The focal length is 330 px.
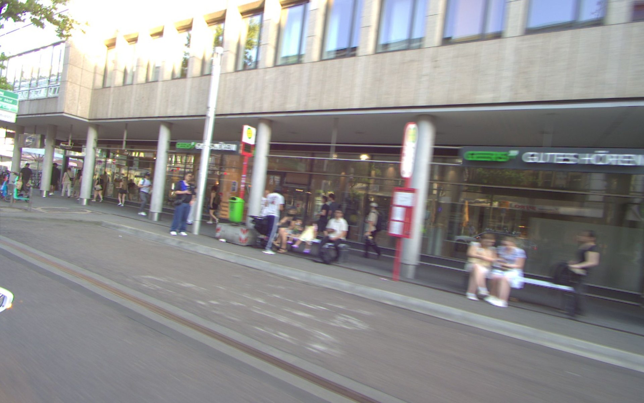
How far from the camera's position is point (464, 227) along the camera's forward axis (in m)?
10.6

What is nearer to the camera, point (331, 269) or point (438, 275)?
point (331, 269)

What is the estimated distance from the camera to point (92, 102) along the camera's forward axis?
15.3 m

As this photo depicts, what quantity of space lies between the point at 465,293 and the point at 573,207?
713 cm

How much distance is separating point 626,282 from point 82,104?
68.6 ft

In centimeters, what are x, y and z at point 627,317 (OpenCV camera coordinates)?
(630, 212, 685)

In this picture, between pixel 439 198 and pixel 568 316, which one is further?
pixel 439 198

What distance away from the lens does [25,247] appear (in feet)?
22.5

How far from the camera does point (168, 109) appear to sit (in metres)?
12.4

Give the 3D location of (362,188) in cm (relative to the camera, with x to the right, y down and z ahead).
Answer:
(190, -101, 1615)

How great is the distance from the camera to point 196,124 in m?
12.5

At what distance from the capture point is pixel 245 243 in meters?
9.60

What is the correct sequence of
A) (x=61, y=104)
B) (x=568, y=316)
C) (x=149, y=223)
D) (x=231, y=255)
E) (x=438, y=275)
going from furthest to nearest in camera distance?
1. (x=61, y=104)
2. (x=149, y=223)
3. (x=438, y=275)
4. (x=231, y=255)
5. (x=568, y=316)

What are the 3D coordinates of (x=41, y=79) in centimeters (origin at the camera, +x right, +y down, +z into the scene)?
(-1478, -661, 1735)

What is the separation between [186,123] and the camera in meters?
12.6

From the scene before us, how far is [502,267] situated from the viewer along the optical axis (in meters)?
6.63

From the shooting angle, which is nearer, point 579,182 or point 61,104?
point 579,182

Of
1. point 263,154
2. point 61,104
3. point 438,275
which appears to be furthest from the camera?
point 61,104

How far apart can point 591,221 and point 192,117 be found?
45.3 ft

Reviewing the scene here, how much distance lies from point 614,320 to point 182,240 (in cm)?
997

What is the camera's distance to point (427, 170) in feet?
26.1

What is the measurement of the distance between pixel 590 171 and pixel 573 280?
206 cm

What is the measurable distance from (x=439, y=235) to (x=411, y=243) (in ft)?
11.3
